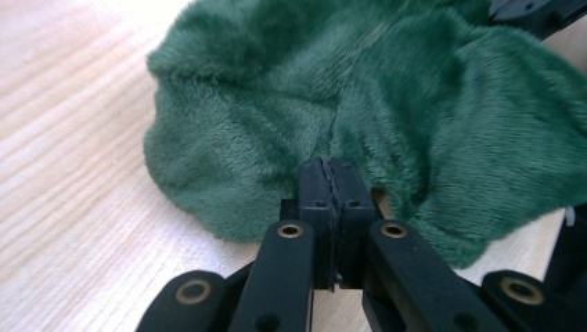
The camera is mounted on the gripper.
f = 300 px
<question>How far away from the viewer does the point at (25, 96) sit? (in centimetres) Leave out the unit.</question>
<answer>14.6</answer>
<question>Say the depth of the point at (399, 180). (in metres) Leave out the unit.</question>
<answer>0.105</answer>
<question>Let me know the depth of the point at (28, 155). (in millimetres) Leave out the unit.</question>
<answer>135</answer>
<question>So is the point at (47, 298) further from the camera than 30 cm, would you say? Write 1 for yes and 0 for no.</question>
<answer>0</answer>
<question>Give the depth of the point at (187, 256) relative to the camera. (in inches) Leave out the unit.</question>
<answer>5.0</answer>
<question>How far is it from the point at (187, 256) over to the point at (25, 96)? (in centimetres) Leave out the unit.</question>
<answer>11.5</answer>
